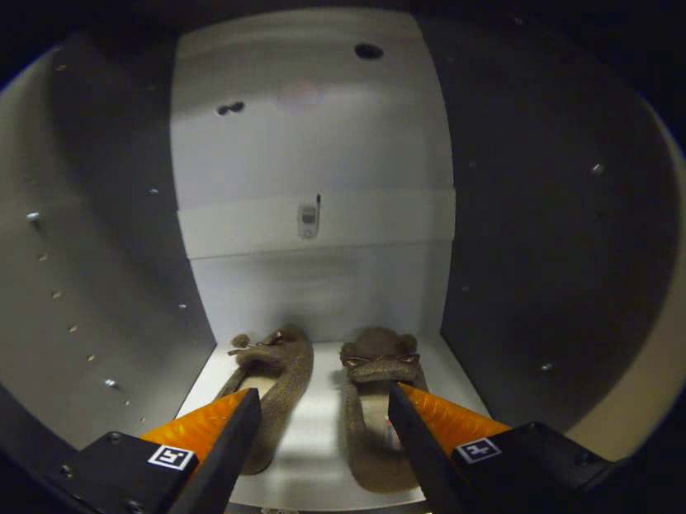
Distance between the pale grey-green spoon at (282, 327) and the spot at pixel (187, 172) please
I don't see any pale grey-green spoon in this image.
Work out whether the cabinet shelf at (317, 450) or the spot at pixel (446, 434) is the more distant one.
The cabinet shelf at (317, 450) is the more distant one.
